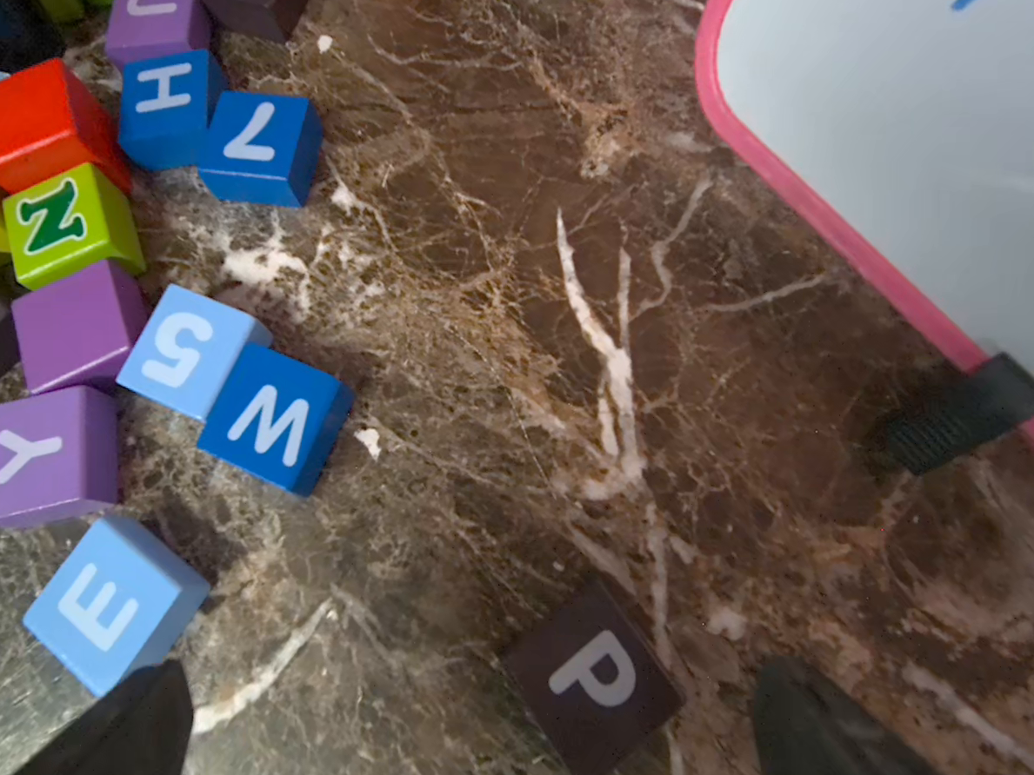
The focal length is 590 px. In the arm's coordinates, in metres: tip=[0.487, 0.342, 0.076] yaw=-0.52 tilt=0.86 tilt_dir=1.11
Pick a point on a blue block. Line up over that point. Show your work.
Blue block: at (112, 612)
Spot straight below the gripper: (475, 672)
Offset right in the image: about -0.088 m
Offset up in the image: about 0.012 m
Image right, in the arm's axes = (cos(yaw), sin(yaw)) = (cos(-0.52), sin(-0.52)) = (0.868, -0.497)
Image up, in the arm's axes = (-sin(yaw), cos(yaw)) = (0.497, 0.868)
Move = offset right * image right + offset up * image up = -0.088 * (0.868, -0.497) + 0.012 * (0.497, 0.868) = (-0.070, 0.054) m
Target = tip + move = (0.487, 0.342) + (-0.070, 0.054) = (0.417, 0.396) m
Distance to move = sqrt((-0.070)^2 + 0.054^2) = 0.088 m
Lined up to begin with (within 0.02 m)? 0.088 >= 0.02, so no
